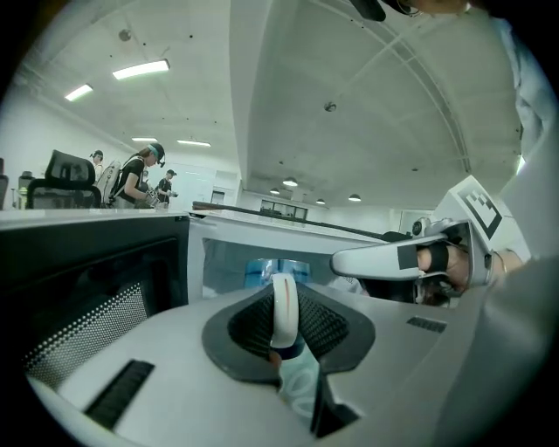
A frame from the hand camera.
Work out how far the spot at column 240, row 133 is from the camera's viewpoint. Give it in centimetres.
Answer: 175.4 cm
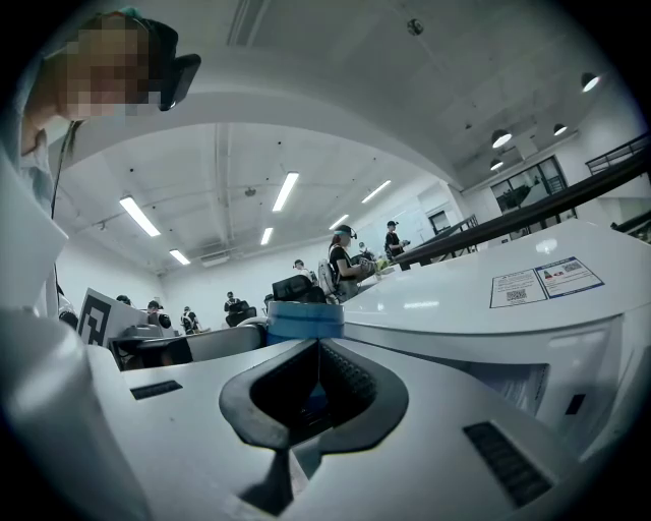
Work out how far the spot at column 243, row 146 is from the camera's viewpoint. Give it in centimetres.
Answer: 206.2 cm
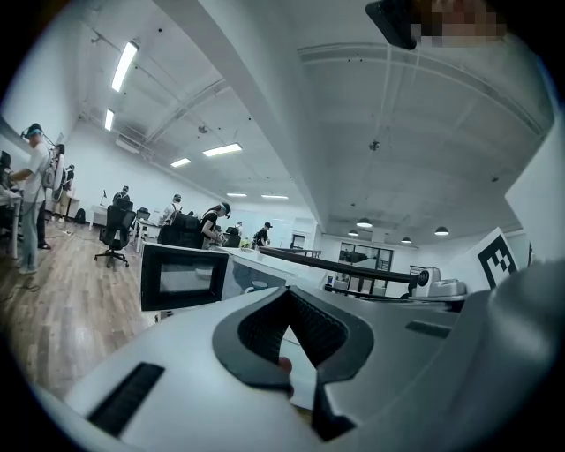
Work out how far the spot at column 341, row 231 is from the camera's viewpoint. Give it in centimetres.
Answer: 583.0 cm
